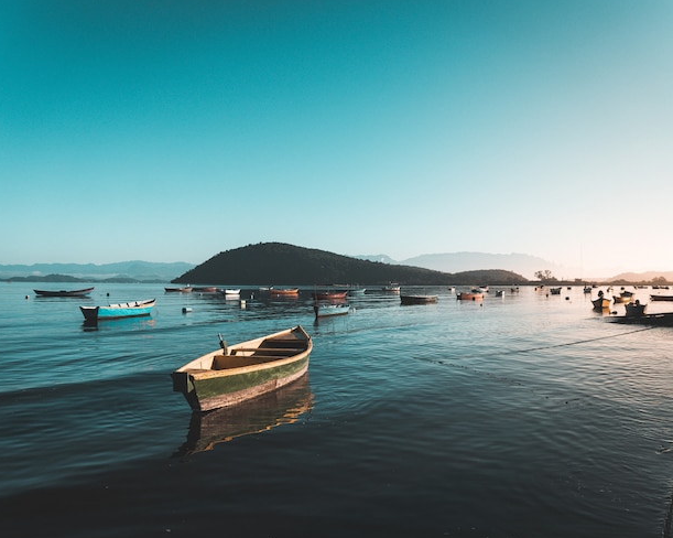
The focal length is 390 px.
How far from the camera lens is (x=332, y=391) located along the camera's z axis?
18.8 meters

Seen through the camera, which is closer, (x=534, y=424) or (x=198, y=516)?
(x=198, y=516)

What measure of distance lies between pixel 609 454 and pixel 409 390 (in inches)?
349

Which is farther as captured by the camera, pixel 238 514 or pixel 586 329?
pixel 586 329

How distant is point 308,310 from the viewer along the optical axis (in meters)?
75.2

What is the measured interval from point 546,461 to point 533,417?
409 centimetres

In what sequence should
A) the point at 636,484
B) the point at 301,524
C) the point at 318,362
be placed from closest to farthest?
the point at 301,524 → the point at 636,484 → the point at 318,362

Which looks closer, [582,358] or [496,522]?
[496,522]

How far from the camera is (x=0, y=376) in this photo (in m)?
22.1

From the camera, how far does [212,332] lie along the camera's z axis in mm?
41923

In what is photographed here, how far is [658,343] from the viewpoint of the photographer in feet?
114

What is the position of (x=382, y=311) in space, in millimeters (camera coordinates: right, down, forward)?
(8697, 8106, 72814)

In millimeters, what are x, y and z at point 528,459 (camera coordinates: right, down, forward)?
(5400, 5373, 10872)

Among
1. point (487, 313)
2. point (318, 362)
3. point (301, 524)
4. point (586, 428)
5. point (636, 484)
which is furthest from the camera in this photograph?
point (487, 313)

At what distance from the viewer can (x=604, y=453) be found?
36.8 ft

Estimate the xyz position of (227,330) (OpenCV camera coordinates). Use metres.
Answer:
(-12.44, 7.08, 44.48)

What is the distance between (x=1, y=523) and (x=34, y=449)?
4.69 metres

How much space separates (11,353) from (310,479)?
1207 inches

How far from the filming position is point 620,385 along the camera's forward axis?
19.5m

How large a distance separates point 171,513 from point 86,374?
1809 cm

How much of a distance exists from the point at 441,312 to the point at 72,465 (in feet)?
215

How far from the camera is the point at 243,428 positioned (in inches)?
537

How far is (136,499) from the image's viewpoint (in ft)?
29.4
